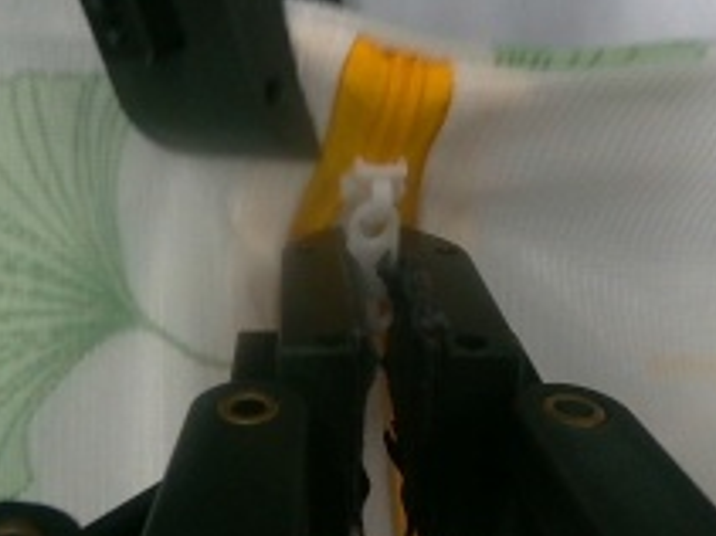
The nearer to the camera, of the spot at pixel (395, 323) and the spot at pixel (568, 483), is the spot at pixel (568, 483).
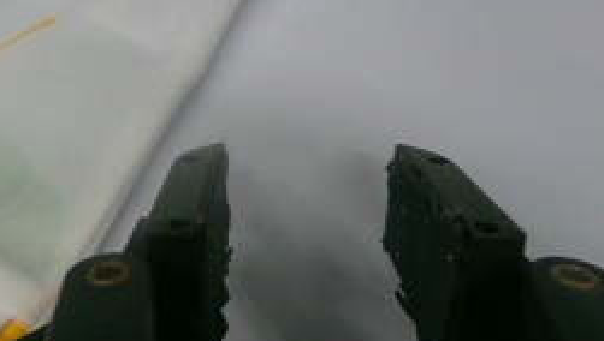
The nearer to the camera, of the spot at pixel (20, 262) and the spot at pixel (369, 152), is the spot at pixel (20, 262).
